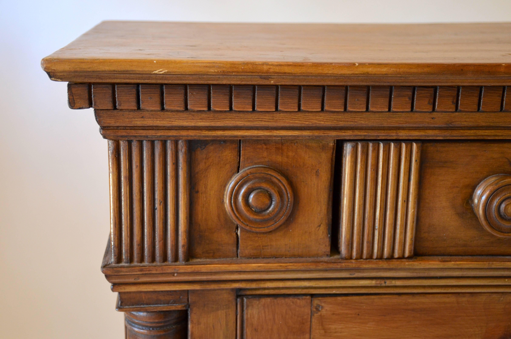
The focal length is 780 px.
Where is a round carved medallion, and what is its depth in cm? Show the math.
Location: (258, 198)
Edges: (225, 192), (292, 205)
Size in pixels = √((292 − 225)² + (205 − 192)²) = 68 px
Real size ≈ 6.6 cm
Depth = focal length × real size / size in pixels = 780 × 6.6 / 68 = 75.7 cm
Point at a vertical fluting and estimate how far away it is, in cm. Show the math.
Location: (114, 199)
Edges: (113, 140), (116, 263)
Size in pixels = √((116 − 113)² + (263 − 140)²) = 123 px
Real size ≈ 11.8 cm
Depth = focal length × real size / size in pixels = 780 × 11.8 / 123 = 74.8 cm
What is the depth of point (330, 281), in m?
0.80
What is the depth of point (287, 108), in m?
0.73
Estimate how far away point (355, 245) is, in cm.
78.1
